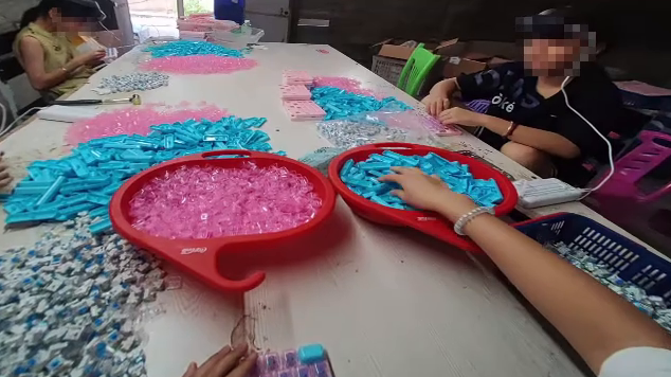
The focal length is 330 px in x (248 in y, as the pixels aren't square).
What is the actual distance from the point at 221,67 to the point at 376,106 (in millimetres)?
817

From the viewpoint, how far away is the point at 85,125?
2.572 feet

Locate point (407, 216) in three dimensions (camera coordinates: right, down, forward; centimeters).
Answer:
(10.6, 5.1, 54.6)

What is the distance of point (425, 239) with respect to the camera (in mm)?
648

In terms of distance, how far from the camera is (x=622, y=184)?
5.899 ft

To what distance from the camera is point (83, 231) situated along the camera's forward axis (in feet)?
1.699

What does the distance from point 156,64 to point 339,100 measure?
0.949 m

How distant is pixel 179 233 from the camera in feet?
1.566

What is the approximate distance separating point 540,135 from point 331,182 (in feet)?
2.239

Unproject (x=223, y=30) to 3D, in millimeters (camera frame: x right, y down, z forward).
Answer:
(-744, -1380, 1893)

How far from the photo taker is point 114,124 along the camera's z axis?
2.553ft

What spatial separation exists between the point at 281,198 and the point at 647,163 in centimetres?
216.7

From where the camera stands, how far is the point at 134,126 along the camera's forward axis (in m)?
0.775

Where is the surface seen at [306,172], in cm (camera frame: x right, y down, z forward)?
(-5.3, -4.0, 61.5)

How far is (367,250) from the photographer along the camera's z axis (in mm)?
604

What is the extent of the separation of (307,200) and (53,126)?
2.632ft

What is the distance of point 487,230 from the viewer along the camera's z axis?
0.438 meters
